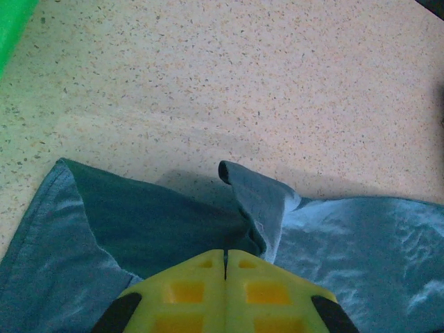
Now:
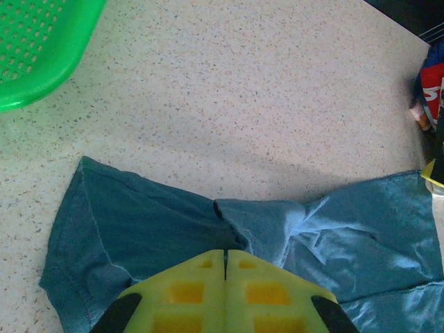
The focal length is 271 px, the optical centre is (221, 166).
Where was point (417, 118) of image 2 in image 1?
out of view
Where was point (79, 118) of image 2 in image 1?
[25, 159]
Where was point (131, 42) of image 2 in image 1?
[97, 54]
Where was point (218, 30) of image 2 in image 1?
[213, 34]
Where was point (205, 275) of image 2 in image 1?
on the gripper
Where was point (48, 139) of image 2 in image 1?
out of view
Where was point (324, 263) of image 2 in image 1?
hidden
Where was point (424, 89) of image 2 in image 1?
out of view
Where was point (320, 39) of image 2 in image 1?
[342, 41]
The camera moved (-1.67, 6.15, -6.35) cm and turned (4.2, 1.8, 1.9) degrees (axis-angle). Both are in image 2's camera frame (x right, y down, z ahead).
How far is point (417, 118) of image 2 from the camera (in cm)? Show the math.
In image 1: out of view, so can't triangulate
Depth ≈ 53.4 cm
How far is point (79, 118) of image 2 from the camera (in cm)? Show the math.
In image 1: (25, 159)
Lens distortion: small
With the camera's turn undone = (25, 159) rotated by (-4.2, -1.8, -1.9) degrees = (12, 186)
Parallax in y = 186 - 118 = 68 px
Pixels from centre = 186 - 166 = 20 px
Depth = (focal length * move down - pixels from centre * move ahead) / parallax = (271 * 6.15 - 20 * (-6.35)) / 68 = (1666.65 - (-127)) / 68 = 1793.65 / 68 = 26.4 cm
